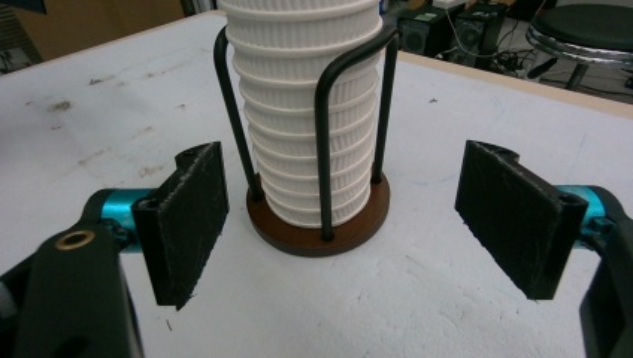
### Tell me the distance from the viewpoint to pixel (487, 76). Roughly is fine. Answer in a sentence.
Seen from the camera, pixel (487, 76) lies at a depth of 39 centimeters.

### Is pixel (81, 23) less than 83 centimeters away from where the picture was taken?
No.

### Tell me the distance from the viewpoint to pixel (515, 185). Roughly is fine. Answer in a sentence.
Pixel (515, 185) has a depth from the camera of 8 centimeters.

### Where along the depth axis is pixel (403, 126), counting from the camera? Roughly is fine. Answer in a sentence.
Looking through the camera, pixel (403, 126) is about 32 centimeters away.

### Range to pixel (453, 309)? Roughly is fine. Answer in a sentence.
Pixel (453, 309) appears at a camera distance of 18 centimeters.

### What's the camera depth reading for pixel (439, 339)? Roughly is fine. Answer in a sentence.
Pixel (439, 339) sits 17 centimeters from the camera.

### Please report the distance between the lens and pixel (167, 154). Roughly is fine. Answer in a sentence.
From where the picture was taken, pixel (167, 154) is about 31 centimeters away.

